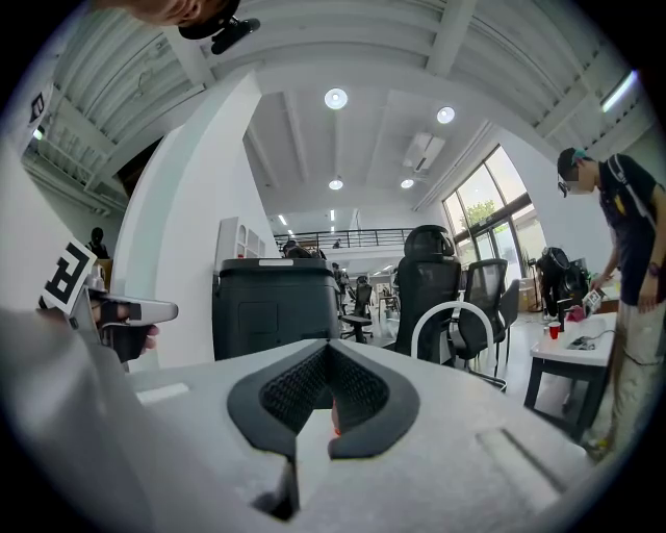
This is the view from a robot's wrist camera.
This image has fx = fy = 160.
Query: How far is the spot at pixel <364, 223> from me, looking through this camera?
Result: 582 cm
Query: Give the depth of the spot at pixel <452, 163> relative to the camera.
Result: 348 cm
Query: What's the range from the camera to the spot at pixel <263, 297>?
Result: 58 cm
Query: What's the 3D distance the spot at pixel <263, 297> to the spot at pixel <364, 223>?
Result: 574 cm
